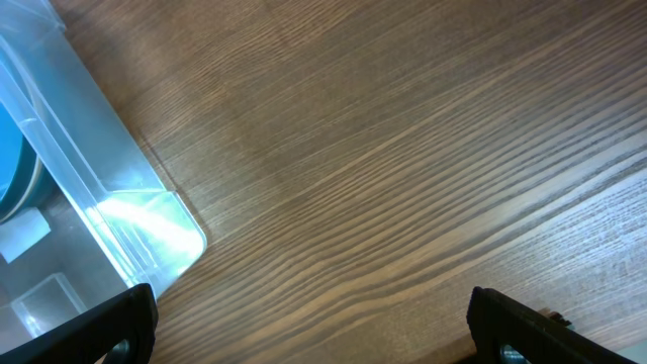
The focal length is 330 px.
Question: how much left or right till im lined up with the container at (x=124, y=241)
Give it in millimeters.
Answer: Left 135 mm

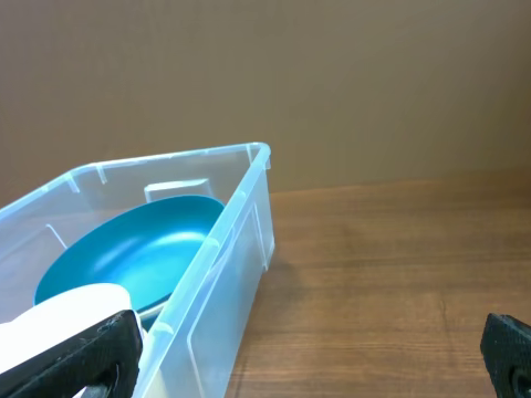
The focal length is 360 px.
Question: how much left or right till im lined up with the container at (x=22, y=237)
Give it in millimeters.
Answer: Left 319 mm

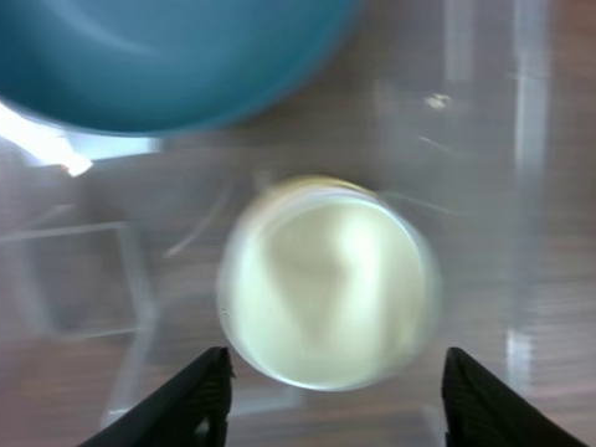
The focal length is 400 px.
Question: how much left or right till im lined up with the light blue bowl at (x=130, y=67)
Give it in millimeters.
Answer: Left 109 mm

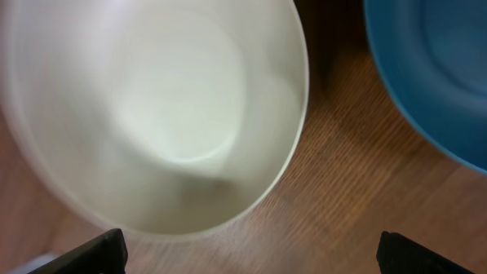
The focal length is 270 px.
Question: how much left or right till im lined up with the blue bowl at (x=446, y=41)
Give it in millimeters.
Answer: Right 116 mm

